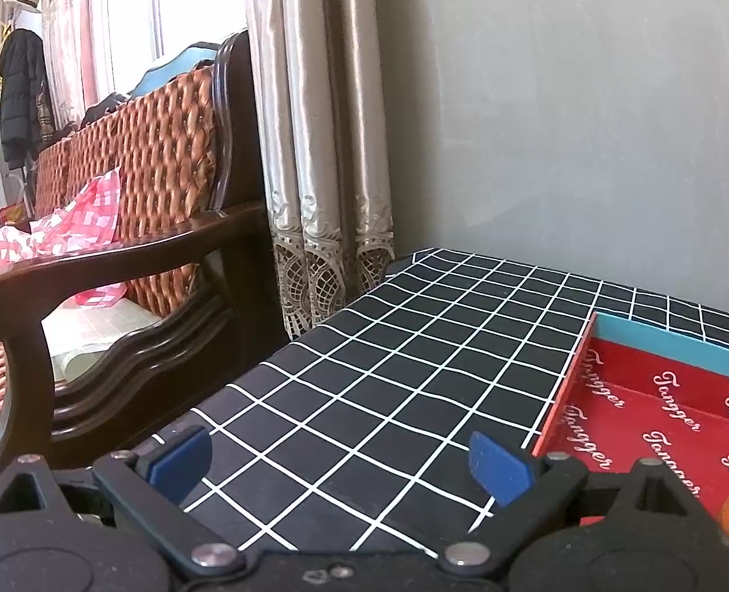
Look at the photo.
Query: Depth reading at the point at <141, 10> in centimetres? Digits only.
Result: 102.5
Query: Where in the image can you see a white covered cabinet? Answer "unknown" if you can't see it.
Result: unknown
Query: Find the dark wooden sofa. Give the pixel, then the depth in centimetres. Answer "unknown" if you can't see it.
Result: <123, 262>, 49.9 cm
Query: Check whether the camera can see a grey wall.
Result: Yes.
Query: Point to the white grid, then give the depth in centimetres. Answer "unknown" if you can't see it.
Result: <411, 377>, 33.4 cm
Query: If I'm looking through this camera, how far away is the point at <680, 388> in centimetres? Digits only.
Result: 25.9
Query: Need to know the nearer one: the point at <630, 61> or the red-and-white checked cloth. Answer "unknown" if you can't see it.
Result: point at <630, 61>
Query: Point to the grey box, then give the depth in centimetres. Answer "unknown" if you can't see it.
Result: unknown
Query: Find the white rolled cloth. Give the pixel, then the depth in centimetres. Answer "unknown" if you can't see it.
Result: unknown
